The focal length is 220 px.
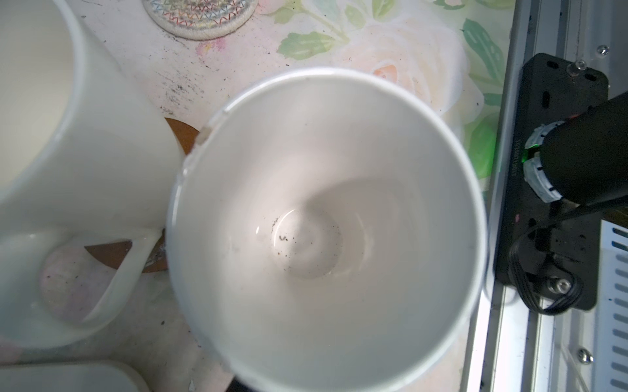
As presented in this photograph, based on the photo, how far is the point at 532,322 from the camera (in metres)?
0.170

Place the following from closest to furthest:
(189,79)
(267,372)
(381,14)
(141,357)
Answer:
(267,372) < (141,357) < (189,79) < (381,14)

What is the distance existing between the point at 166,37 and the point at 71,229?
18.6 centimetres

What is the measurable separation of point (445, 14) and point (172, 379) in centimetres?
36.7

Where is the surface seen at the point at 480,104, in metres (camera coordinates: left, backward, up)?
(-0.158, -0.200, 0.089)

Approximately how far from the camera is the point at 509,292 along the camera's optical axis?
0.173 m

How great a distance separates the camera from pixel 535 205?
0.171 meters

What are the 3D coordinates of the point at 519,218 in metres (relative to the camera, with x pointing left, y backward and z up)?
(-0.164, -0.169, -0.007)

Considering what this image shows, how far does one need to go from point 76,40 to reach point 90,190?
0.040m

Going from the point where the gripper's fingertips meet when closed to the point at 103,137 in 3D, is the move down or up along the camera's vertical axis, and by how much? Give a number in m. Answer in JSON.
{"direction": "up", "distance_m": 0.071}

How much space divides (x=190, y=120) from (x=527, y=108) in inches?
11.17

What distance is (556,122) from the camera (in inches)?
7.15

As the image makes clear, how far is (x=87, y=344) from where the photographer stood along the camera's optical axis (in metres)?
0.145

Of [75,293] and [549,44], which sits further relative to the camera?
[549,44]

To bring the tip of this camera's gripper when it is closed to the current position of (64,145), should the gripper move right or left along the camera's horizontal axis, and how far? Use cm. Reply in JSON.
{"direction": "left", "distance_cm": 6.4}

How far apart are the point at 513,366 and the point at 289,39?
306mm

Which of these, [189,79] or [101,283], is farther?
[189,79]

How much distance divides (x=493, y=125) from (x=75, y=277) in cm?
34.9

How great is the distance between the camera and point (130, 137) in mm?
78

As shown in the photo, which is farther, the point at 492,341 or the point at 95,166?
the point at 492,341

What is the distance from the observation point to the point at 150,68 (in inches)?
7.13

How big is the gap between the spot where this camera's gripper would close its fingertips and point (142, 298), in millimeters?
127

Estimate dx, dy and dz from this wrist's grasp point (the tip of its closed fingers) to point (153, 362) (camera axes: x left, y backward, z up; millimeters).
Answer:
(102, -51, -45)

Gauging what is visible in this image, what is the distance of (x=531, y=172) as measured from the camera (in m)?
0.172

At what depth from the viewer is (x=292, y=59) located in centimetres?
19.2

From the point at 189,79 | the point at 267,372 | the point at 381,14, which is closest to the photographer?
the point at 267,372

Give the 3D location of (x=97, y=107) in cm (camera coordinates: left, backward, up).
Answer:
(6.1, -6.5, 2.8)
